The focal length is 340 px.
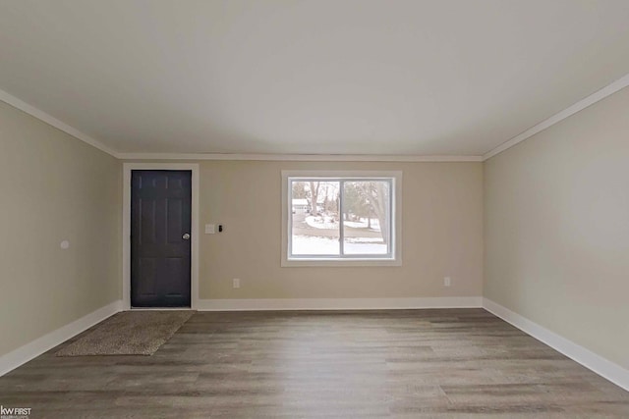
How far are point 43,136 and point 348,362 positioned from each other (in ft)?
11.4

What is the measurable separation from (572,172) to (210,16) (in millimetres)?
3225

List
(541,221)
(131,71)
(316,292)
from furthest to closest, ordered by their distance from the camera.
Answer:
(316,292), (541,221), (131,71)

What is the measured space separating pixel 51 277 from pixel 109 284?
1.16 m

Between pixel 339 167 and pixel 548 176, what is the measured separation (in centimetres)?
241

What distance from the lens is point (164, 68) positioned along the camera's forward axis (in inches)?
88.0

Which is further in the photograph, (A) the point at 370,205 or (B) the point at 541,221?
(A) the point at 370,205

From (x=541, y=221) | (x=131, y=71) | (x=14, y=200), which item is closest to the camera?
(x=131, y=71)

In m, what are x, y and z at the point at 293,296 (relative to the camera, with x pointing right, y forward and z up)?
(-0.29, 4.68, -1.20)

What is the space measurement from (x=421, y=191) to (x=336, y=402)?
10.4 feet

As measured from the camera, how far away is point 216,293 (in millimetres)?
4652

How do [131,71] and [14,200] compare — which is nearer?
[131,71]

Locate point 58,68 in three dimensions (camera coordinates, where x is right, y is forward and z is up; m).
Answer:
(-1.68, 2.24, 0.93)

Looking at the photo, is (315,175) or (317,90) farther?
(315,175)

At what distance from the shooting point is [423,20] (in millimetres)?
1762

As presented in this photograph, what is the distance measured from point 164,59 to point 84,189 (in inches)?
97.4

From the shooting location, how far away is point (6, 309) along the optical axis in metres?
2.75

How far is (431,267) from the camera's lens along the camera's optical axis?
15.6ft

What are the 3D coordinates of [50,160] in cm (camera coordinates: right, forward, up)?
(-253, 326, 47)

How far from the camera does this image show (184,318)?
13.9ft

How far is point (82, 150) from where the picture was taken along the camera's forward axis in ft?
12.4

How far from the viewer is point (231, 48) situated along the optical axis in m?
2.01

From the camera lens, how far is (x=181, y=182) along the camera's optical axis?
4.69 metres
